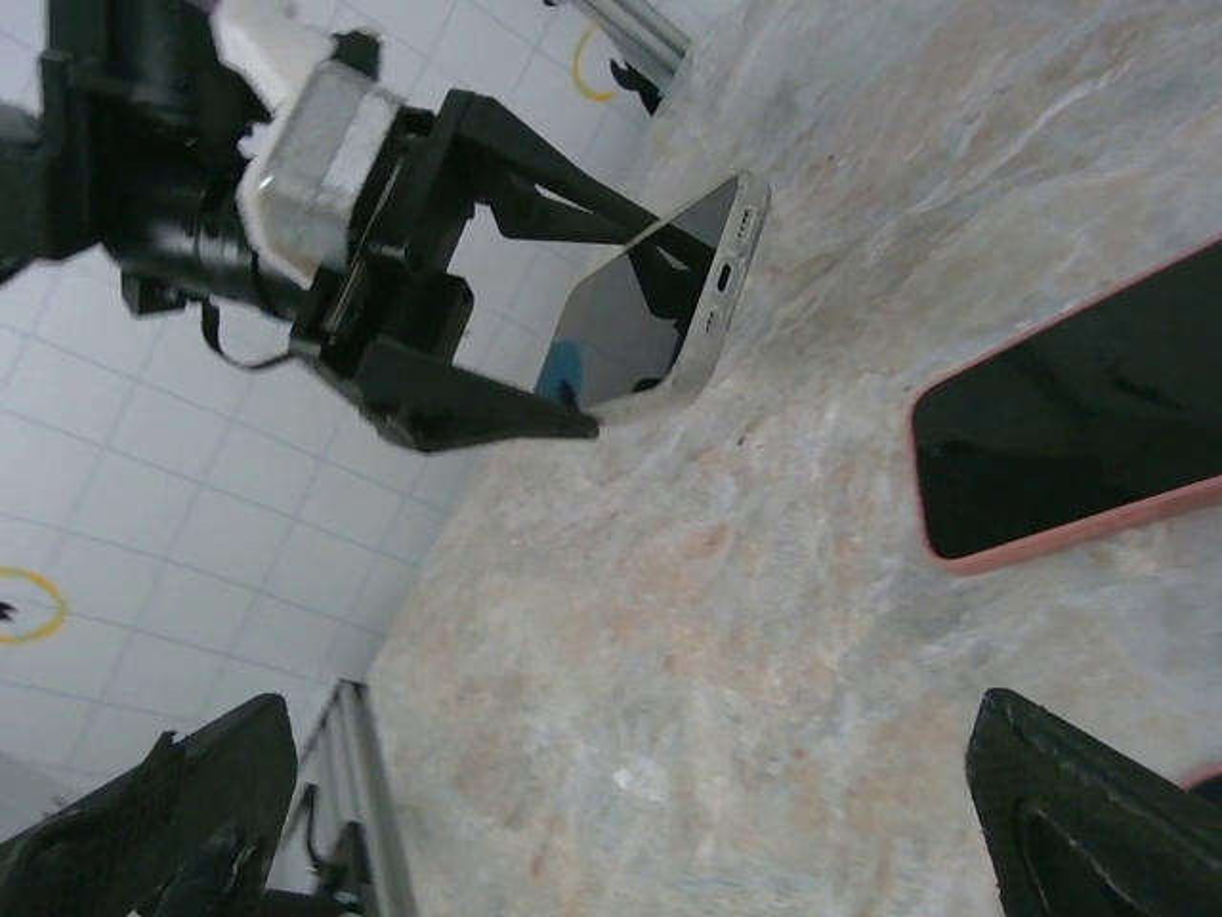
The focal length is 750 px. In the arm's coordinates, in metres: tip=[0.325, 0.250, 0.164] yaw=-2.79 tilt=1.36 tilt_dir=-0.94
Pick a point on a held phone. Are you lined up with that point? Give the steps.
Held phone: at (659, 297)
Where the gripper would land if lowered vertically: below the image
Error right in the image: about -0.027 m
Error up in the image: about 0.158 m
Image right, in the arm's axes = (cos(yaw), sin(yaw)) = (cos(-2.79), sin(-2.79)) = (-0.939, -0.344)
Image up, in the arm's axes = (-sin(yaw), cos(yaw)) = (0.344, -0.939)
Move = error right * image right + error up * image up = -0.027 * (-0.939, -0.344) + 0.158 * (0.344, -0.939) = (0.080, -0.139) m
Goal = tip + move = (0.325, 0.250) + (0.080, -0.139) = (0.405, 0.111) m
Distance to move = sqrt(0.080^2 + (-0.139)^2) = 0.160 m
Lined up (within 0.02 m)? 0.160 >= 0.02, so no
